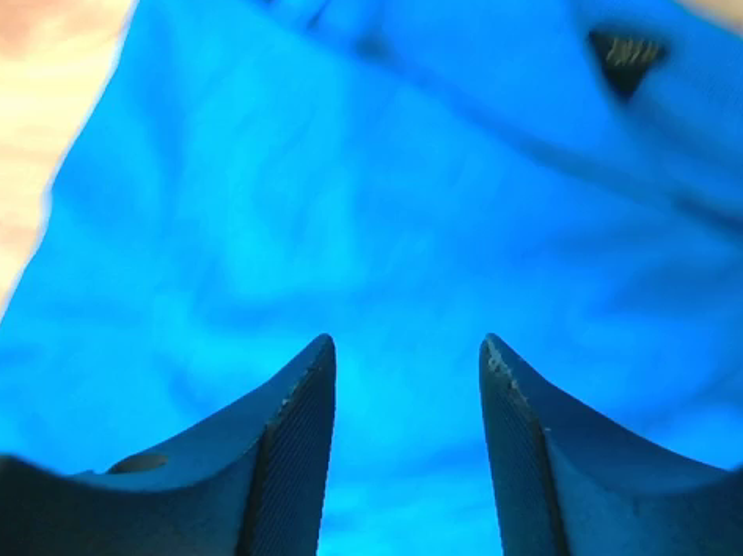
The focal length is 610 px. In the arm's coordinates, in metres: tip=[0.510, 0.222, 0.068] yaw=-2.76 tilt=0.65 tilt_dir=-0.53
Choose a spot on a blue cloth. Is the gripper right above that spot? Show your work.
Blue cloth: at (358, 134)
Where the gripper would land: (462, 293)
Gap right in the image ≈ -0.032 m
Gap up in the image ≈ 0.045 m
Image right, in the arm's axes = (cos(yaw), sin(yaw)) = (cos(-2.76), sin(-2.76)) = (-0.928, -0.372)
Image up, in the arm's axes = (-sin(yaw), cos(yaw)) = (0.372, -0.928)
Move = gap right × image right + gap up × image up = -0.032 × (-0.928, -0.372) + 0.045 × (0.372, -0.928) = (0.046, -0.030) m
Target = tip + move = (0.510, 0.222) + (0.046, -0.030) = (0.556, 0.192) m
Length of the move = √(0.046² + (-0.030)²) = 0.055 m
Lined up (within 0.02 m)? 0.055 ≥ 0.02, so no
